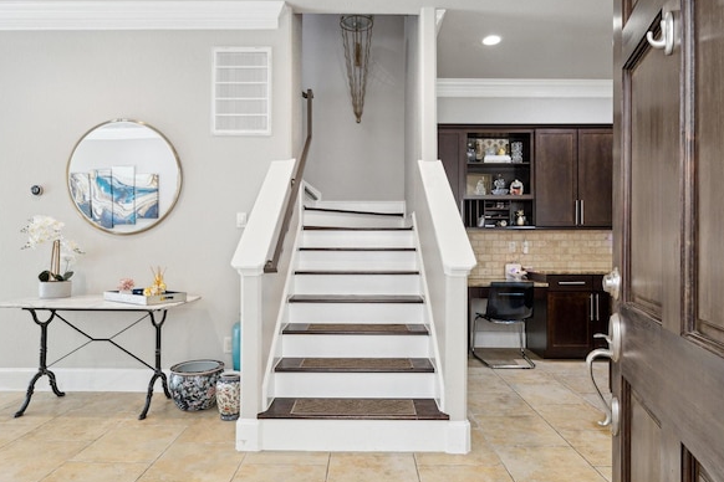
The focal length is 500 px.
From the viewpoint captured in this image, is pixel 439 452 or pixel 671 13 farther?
pixel 439 452

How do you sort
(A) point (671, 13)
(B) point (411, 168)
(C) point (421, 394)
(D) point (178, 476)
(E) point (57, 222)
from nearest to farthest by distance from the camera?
(A) point (671, 13) → (D) point (178, 476) → (C) point (421, 394) → (E) point (57, 222) → (B) point (411, 168)

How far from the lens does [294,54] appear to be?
402cm

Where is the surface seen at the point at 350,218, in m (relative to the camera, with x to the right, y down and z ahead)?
(-0.12, -0.23, 4.98)

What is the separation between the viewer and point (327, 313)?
11.5ft

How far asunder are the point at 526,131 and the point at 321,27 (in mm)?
2541

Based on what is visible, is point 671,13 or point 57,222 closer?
point 671,13

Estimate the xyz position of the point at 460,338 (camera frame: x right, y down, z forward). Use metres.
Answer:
(0.52, 0.52, 2.63)

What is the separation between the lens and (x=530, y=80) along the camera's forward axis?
5410 millimetres

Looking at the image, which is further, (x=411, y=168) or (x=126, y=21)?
(x=411, y=168)

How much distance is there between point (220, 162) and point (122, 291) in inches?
46.5

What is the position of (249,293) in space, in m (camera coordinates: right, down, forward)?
(-0.61, 0.29, 2.70)

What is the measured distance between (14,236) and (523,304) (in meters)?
4.30

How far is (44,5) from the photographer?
371 cm

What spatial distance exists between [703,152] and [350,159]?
503 cm

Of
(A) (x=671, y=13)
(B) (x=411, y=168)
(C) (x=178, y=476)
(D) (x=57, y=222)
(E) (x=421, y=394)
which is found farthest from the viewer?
(B) (x=411, y=168)

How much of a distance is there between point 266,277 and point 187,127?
1.64 metres

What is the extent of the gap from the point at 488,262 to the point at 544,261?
624 millimetres

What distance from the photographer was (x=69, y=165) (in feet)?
12.6

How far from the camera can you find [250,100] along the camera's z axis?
3.88 m

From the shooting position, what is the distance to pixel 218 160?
3.86 m

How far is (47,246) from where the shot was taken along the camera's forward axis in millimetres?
3842

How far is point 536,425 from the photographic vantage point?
10.3ft
